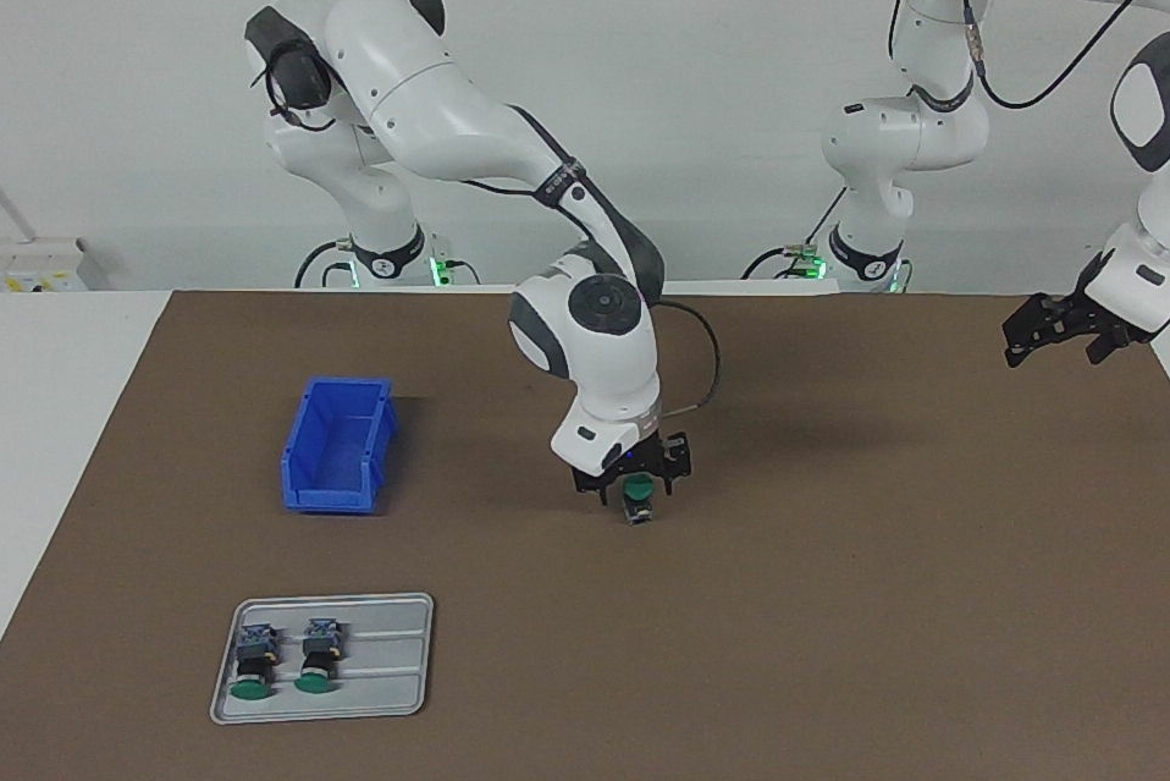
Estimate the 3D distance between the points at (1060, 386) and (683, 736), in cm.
79.0
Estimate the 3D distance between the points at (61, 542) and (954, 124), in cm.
134.4
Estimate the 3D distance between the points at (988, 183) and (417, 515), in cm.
162.2
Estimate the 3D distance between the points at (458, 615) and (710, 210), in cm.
132.0
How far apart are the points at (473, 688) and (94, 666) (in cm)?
44.0
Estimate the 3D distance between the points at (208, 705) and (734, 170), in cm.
151.3
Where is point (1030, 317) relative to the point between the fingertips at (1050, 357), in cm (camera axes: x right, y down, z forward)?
-6.6, -3.0, -8.0
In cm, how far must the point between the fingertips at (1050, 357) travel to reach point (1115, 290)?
21.0
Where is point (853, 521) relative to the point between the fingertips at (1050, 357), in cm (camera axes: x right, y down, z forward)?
-15.5, 19.7, 19.1
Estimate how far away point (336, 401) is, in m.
1.06
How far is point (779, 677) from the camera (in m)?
0.88
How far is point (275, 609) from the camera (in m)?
0.91
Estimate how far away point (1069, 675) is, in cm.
88.5
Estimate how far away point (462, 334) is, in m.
1.19
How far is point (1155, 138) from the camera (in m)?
0.58
